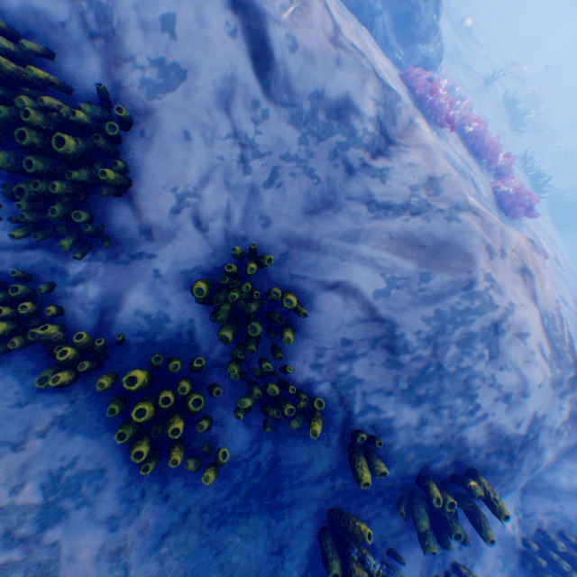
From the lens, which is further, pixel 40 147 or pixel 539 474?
pixel 539 474

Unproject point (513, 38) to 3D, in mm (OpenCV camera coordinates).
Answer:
(21588, -24010, 27688)

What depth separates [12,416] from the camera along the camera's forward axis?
3.05 m

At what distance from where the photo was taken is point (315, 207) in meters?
3.75

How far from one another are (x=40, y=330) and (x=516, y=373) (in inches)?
214

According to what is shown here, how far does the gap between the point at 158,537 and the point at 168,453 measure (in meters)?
0.90

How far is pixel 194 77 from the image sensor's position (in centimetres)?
320

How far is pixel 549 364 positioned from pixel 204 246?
4758 mm

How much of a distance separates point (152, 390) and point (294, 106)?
3878 mm

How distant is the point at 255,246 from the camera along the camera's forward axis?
3406 mm

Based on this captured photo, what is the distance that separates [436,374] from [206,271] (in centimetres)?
312

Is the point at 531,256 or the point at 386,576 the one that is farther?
the point at 531,256

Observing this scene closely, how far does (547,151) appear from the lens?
23141mm

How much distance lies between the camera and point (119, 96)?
323 cm

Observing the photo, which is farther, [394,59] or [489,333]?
[394,59]

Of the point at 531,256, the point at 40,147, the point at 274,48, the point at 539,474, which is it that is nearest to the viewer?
the point at 40,147

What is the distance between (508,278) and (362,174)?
2.35 metres

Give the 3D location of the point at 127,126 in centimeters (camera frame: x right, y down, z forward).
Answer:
(-177, -178, 317)

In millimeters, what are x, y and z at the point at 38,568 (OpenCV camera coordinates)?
(-2297, 2570, 2648)

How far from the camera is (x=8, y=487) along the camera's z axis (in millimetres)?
2801

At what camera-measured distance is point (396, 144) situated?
417 cm

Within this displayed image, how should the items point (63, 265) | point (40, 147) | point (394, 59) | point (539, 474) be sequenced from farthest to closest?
point (394, 59) > point (539, 474) > point (63, 265) > point (40, 147)

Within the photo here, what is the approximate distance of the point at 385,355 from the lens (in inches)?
140
